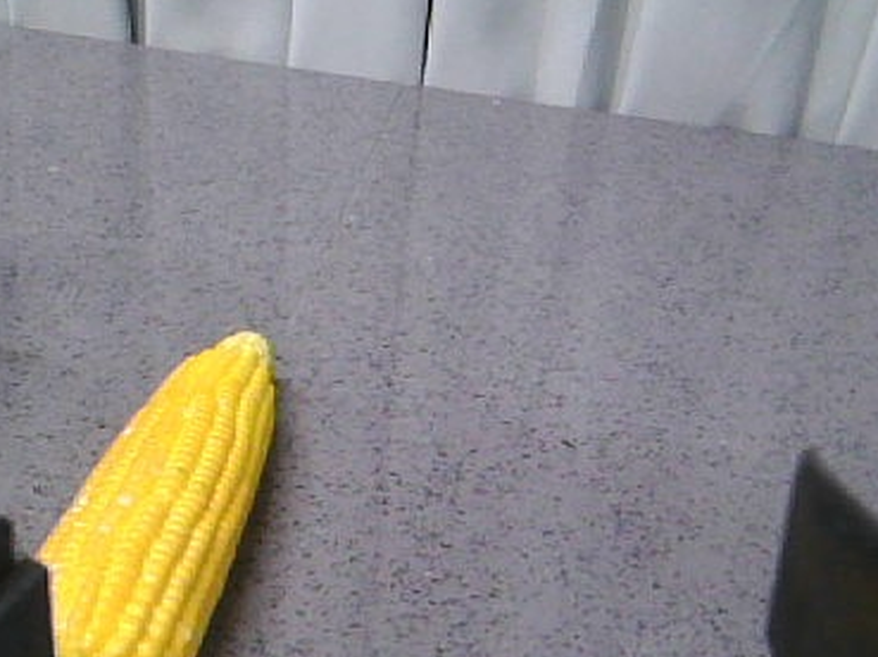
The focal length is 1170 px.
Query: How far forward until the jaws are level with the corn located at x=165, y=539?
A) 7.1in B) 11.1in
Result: A
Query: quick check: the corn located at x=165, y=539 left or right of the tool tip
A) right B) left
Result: B
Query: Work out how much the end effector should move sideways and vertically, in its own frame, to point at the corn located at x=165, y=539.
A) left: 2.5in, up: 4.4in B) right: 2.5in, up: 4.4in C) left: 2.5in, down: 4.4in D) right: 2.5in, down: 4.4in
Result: C
